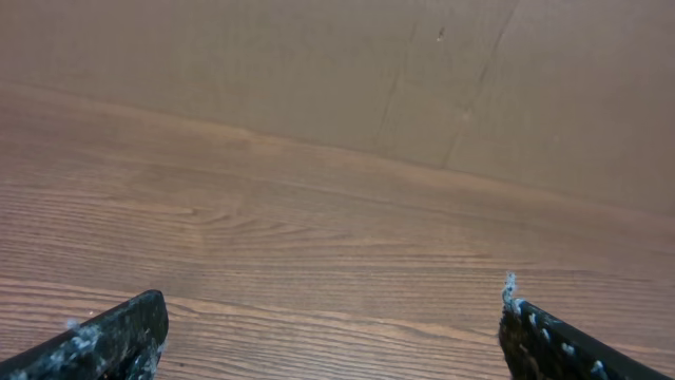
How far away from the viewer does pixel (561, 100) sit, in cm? 62.2 centimeters.
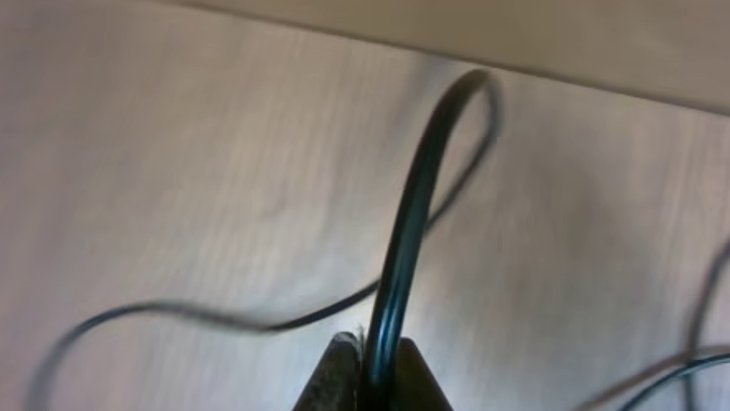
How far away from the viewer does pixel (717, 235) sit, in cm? 30.1 centimeters.
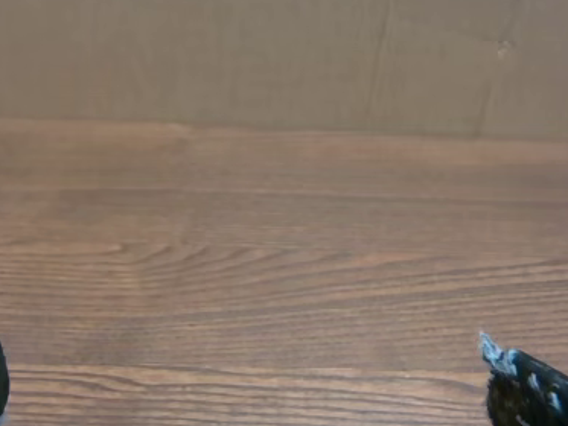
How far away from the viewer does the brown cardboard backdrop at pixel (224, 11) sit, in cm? 55.6 centimeters.
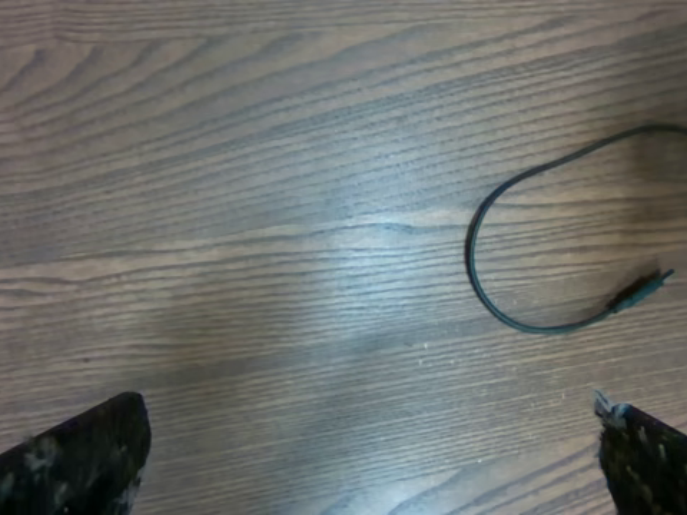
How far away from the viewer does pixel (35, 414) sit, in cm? 27.0 centimeters.
